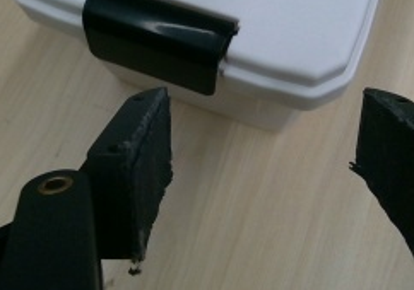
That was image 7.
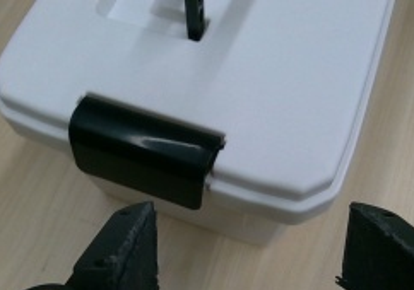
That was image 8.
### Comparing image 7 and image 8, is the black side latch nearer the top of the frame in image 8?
no

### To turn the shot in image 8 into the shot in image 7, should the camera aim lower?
yes

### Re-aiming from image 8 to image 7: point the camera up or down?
down

